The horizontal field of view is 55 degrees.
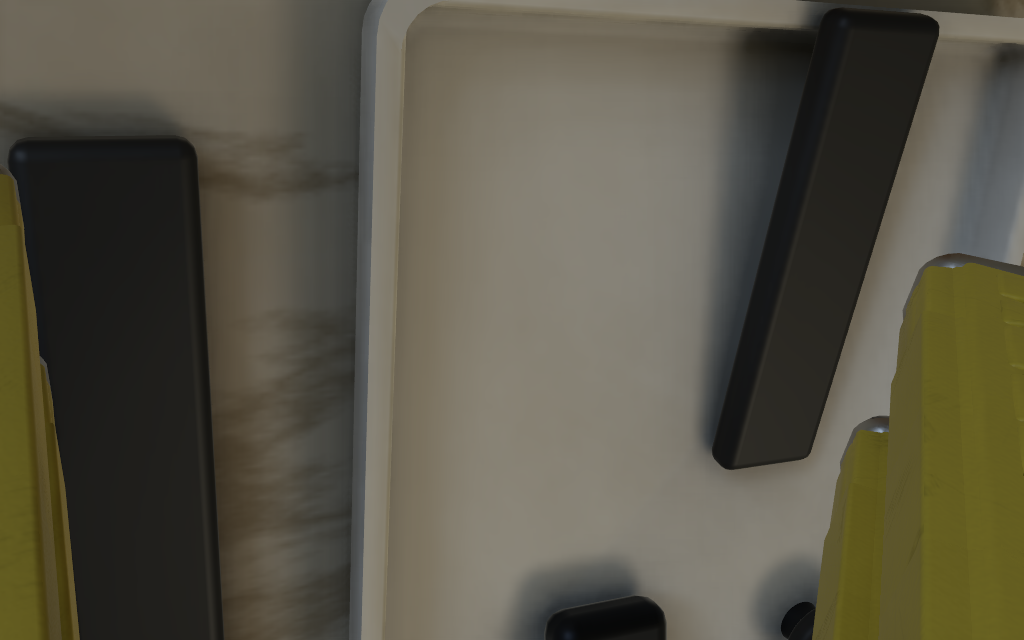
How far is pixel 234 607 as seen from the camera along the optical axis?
1.018 ft

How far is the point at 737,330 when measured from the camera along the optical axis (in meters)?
0.345

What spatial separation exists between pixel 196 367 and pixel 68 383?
1.25 inches

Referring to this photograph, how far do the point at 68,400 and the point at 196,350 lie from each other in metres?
0.034

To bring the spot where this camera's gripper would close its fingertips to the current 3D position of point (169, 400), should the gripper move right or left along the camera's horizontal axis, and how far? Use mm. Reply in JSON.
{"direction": "left", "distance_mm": 87}

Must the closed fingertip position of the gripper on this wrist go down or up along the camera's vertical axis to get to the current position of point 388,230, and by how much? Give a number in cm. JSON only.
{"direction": "up", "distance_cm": 2.6}

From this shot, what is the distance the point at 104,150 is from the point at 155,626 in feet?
0.455

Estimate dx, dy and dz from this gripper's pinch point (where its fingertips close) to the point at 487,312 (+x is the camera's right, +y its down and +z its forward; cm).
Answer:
(-0.2, -0.4, 15.7)

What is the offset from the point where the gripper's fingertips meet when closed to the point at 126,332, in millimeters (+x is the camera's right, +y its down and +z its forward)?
(-95, 1, 109)

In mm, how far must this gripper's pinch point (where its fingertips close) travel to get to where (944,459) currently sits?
69

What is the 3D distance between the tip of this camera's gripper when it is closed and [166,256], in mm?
137

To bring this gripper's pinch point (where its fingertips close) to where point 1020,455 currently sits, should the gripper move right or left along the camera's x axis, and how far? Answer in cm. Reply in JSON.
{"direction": "right", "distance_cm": 5.8}

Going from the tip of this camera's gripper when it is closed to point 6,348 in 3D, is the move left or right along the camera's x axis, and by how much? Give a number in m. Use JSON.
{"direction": "left", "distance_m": 0.044}

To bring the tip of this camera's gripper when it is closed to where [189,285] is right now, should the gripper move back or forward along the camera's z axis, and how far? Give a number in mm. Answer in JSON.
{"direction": "forward", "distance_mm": 112}

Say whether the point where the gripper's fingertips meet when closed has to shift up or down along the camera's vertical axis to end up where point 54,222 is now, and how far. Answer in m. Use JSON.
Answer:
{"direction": "up", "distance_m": 0.026}

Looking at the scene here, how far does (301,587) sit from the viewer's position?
1.042ft

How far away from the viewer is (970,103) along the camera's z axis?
35.3 centimetres

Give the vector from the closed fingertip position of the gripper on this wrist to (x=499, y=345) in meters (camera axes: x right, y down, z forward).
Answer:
(0.002, 0.006, 0.162)

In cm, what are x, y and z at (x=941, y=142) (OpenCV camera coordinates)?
(15.4, -6.4, 35.3)

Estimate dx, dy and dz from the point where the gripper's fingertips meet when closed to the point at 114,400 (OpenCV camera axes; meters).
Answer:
(-0.100, 0.019, 0.114)
